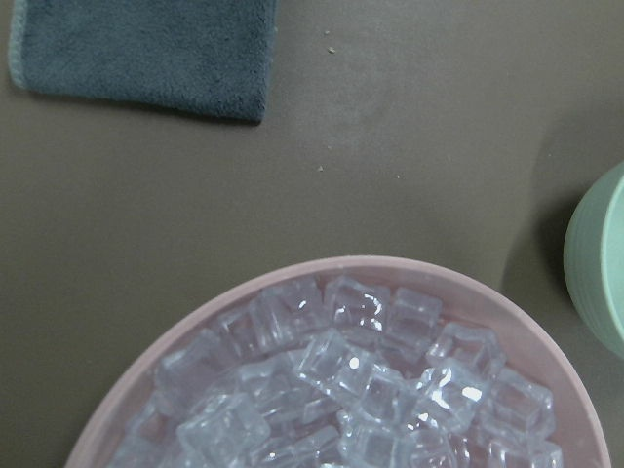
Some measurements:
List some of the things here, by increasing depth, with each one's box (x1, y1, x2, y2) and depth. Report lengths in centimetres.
1. clear ice cube: [154, 329, 236, 417]; 17.0 cm
2. clear ice cube: [177, 394, 270, 467]; 17.2 cm
3. clear ice cube: [213, 299, 268, 362]; 17.6 cm
4. pink bowl: [66, 256, 611, 468]; 17.7 cm
5. clear ice cube: [257, 277, 330, 351]; 17.8 cm
6. clear ice cube: [297, 329, 375, 406]; 18.4 cm
7. clear ice cube: [324, 276, 391, 332]; 18.6 cm
8. clear ice cube: [479, 368, 555, 445]; 18.6 cm
9. clear ice cube: [339, 423, 404, 468]; 18.6 cm
10. clear ice cube: [353, 366, 417, 427]; 18.8 cm
11. clear ice cube: [415, 358, 488, 433]; 18.9 cm
12. clear ice cube: [427, 322, 506, 378]; 19.0 cm
13. clear ice cube: [386, 288, 442, 345]; 19.2 cm
14. clear ice cube: [449, 425, 491, 468]; 19.4 cm
15. light green bowl: [564, 162, 624, 359]; 23.2 cm
16. gray cloth: [9, 0, 277, 122]; 23.3 cm

